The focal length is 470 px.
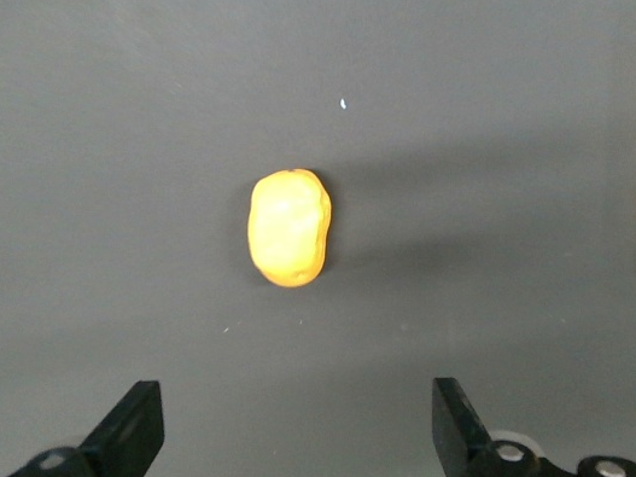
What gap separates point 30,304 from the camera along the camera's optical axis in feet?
1.35

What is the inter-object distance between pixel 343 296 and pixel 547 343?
0.20m

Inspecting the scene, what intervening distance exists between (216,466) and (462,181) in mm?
366

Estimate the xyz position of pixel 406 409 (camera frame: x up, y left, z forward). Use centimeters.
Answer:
(-16.7, -8.6, 45.5)

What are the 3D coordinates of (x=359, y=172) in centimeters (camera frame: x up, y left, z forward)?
(5.4, -3.4, 37.9)

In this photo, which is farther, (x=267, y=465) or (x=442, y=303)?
(x=267, y=465)

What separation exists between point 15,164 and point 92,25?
12.6cm

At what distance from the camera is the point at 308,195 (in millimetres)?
340

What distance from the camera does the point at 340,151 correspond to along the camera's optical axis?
37.4 centimetres

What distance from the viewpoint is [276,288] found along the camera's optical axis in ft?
1.35

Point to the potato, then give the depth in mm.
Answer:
(291, 230), 342 mm

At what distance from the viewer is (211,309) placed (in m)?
0.42

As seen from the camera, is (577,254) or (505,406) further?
(505,406)

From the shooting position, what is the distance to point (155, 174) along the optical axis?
377 mm

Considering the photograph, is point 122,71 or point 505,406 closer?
point 122,71

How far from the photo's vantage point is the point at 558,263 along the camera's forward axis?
40.7 centimetres

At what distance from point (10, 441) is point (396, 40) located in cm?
50.9

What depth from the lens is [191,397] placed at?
446mm
